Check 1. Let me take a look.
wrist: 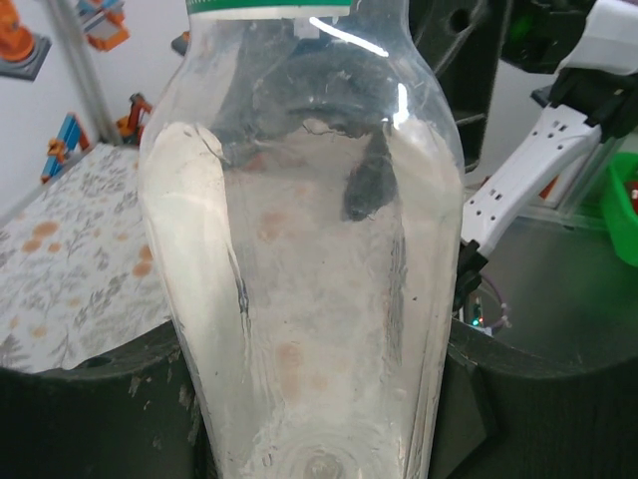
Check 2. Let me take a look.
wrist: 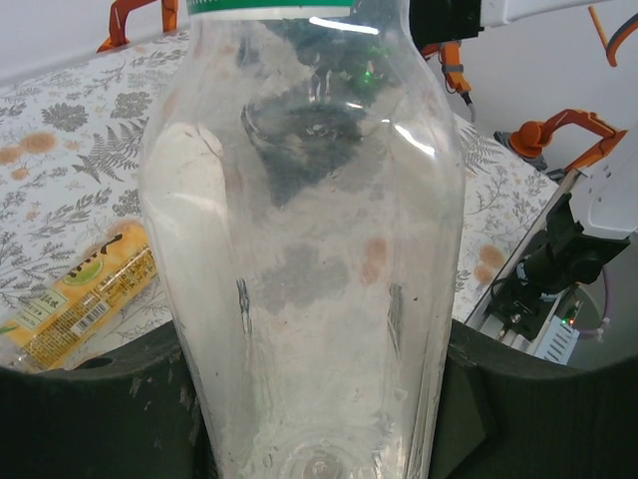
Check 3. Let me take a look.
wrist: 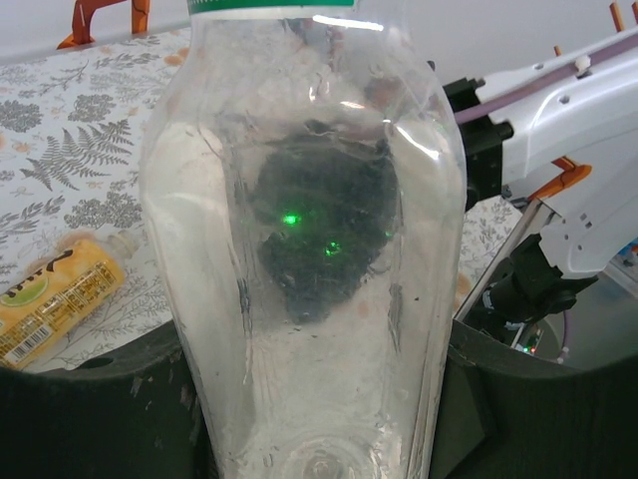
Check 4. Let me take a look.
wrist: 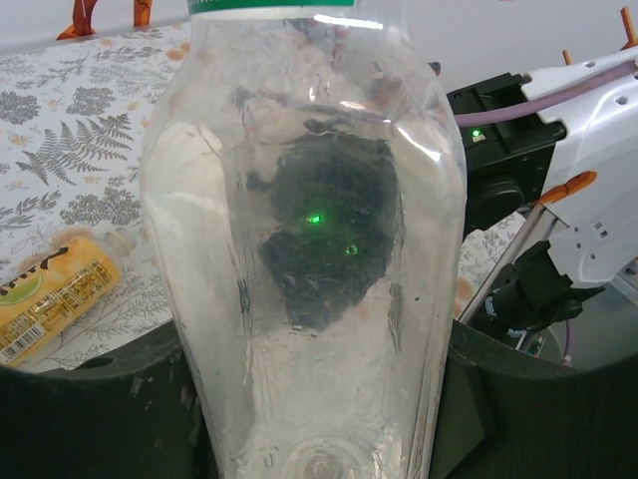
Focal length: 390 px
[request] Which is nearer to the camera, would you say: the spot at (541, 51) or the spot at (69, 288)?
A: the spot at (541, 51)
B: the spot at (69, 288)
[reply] B
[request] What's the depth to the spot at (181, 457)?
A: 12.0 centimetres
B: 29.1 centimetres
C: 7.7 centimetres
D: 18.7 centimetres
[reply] C
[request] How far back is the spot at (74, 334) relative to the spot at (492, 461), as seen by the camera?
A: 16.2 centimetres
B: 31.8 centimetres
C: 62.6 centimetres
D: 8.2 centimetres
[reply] B
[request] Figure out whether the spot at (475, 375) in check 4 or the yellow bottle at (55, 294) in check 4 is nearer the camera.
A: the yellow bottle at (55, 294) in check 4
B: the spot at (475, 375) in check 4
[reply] B
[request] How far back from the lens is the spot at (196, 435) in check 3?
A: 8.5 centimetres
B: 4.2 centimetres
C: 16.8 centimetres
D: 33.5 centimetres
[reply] A
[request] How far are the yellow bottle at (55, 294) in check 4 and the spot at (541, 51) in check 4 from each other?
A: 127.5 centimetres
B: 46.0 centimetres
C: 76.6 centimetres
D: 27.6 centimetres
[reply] C
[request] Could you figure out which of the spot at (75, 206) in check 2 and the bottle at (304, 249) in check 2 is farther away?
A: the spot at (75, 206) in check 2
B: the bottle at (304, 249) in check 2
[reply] A
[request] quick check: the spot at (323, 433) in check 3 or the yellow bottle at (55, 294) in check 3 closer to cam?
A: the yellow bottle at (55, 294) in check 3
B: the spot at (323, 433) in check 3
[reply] B
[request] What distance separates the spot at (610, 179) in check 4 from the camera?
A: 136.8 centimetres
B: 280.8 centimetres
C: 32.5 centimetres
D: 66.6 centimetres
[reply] D
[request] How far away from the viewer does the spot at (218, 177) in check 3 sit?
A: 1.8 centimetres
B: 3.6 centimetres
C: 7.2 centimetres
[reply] C
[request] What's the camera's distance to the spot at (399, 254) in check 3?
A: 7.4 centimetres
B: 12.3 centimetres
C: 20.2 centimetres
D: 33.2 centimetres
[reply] A
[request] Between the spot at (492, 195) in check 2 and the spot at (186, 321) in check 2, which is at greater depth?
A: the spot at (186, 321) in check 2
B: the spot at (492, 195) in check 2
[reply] B
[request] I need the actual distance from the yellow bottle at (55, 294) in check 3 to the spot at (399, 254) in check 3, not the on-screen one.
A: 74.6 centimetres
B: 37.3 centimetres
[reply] B
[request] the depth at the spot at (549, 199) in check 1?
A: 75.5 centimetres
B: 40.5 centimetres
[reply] A
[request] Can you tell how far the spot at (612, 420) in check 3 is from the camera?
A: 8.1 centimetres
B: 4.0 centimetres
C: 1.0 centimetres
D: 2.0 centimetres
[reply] B
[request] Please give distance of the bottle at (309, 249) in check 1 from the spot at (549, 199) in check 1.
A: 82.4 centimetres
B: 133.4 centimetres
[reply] A
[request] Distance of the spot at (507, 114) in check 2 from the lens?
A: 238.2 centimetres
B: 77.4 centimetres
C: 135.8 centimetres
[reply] B
